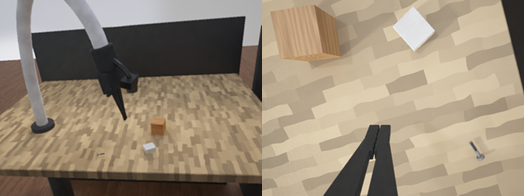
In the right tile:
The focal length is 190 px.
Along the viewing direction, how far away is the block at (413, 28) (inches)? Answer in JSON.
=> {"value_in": 7.6}
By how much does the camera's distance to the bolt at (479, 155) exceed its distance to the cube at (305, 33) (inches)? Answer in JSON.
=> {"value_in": 1.1}
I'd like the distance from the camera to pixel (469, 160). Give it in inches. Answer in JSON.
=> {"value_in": 8.7}
